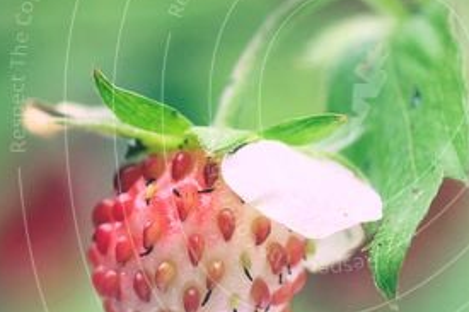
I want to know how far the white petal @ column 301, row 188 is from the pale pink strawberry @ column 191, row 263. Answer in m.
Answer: 0.006 m.
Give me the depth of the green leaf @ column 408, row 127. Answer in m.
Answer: 0.095 m.
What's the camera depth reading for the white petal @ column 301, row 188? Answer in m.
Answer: 0.092 m.
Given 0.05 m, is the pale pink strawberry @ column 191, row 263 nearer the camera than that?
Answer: No.
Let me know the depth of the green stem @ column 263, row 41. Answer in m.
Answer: 0.099 m.
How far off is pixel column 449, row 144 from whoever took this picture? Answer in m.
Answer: 0.097 m.
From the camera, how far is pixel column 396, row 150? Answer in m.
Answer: 0.095 m.
